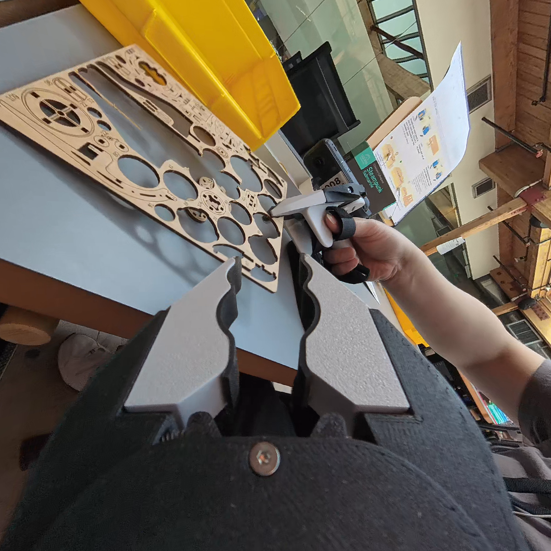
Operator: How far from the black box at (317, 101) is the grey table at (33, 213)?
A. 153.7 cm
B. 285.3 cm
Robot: A. 153.7 cm
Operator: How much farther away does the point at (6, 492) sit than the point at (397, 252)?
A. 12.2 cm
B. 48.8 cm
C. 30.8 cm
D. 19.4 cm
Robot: D. 19.4 cm
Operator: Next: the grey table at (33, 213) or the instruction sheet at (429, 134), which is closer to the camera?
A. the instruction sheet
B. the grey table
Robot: B. the grey table
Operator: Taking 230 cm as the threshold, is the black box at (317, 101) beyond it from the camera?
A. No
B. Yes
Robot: A. No
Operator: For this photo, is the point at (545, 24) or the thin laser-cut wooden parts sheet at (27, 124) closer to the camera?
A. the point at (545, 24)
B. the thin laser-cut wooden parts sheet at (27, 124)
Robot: B. the thin laser-cut wooden parts sheet at (27, 124)
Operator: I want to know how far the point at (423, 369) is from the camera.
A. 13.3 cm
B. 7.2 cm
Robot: B. 7.2 cm
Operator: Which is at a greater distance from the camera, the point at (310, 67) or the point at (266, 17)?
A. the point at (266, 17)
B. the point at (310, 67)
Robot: A. the point at (266, 17)
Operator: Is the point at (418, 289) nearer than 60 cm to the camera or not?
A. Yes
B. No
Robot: A. Yes
